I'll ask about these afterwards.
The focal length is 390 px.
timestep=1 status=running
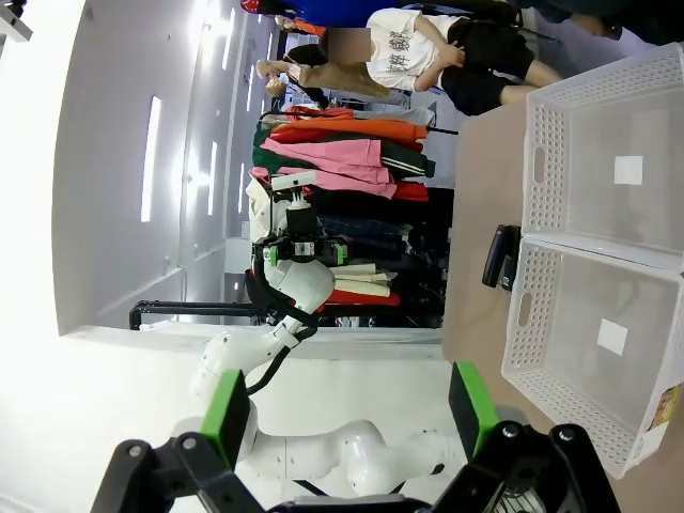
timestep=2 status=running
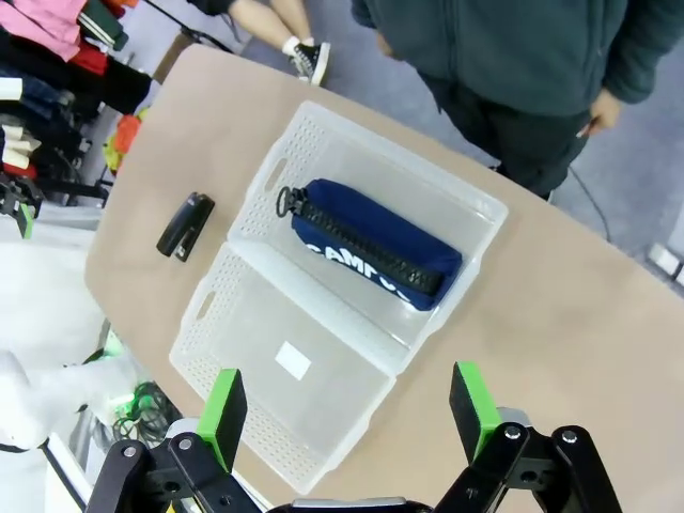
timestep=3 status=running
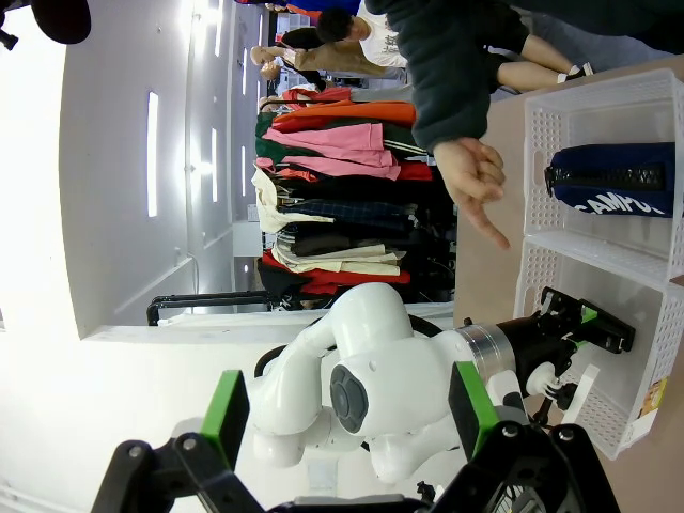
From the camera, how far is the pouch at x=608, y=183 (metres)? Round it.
The depth is 0.4 metres.
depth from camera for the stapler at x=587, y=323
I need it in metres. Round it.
The stapler at x=587, y=323 sits about 0.4 metres away.
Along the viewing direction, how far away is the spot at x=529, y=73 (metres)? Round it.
1.3 metres.
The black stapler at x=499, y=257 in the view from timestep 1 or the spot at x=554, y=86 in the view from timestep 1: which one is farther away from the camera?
Probably the black stapler at x=499, y=257 in the view from timestep 1.
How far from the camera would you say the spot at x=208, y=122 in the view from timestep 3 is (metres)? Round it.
Maybe 4.4 metres.
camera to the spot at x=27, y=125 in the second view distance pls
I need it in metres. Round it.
The depth is 1.2 metres.
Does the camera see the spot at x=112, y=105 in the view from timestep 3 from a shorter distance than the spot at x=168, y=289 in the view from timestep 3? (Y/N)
Y.
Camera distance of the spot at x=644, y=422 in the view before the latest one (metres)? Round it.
0.3 metres or so.
